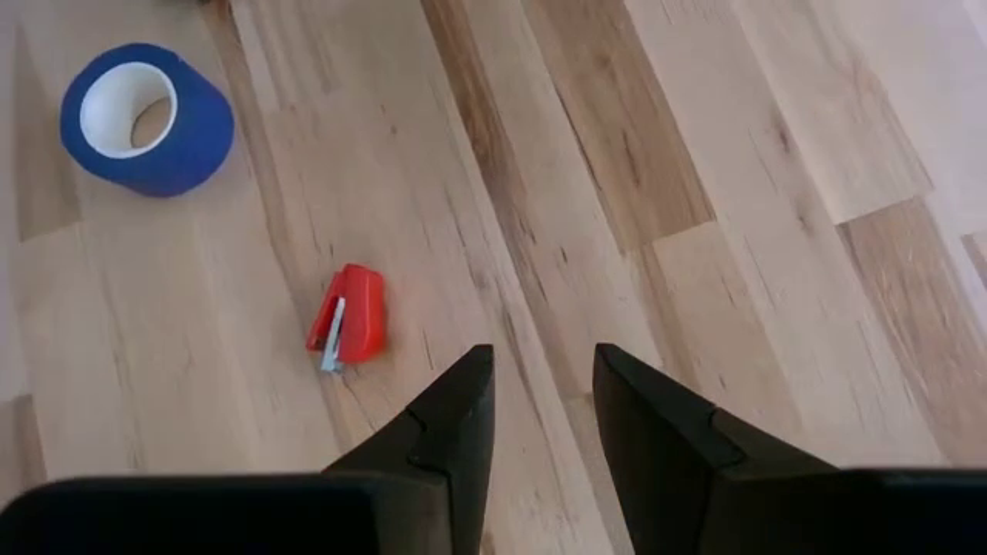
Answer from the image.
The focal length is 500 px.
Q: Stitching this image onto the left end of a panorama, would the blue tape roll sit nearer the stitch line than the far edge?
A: No
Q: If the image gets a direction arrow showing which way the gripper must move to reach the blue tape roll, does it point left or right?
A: Left
